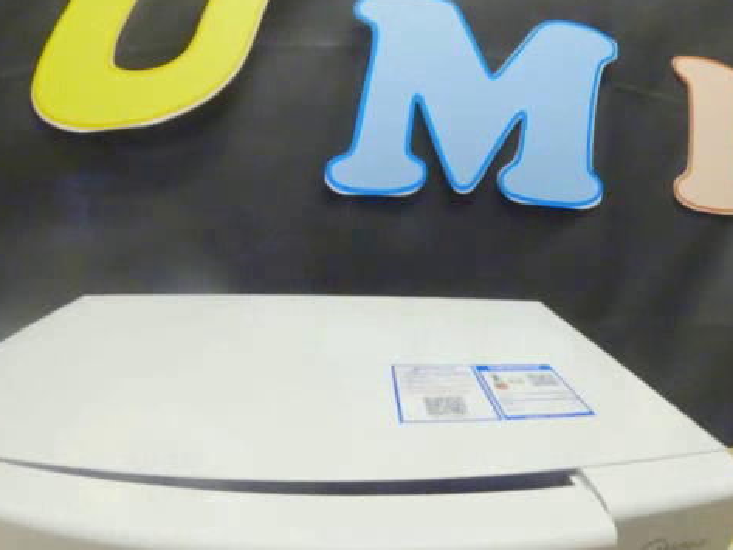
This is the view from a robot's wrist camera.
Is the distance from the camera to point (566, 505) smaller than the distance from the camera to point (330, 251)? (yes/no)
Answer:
Yes
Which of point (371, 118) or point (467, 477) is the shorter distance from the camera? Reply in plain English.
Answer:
Point (467, 477) is the nearer one.
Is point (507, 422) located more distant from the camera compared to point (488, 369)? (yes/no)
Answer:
No
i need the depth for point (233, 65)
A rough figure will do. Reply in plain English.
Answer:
Approximately 53 cm.
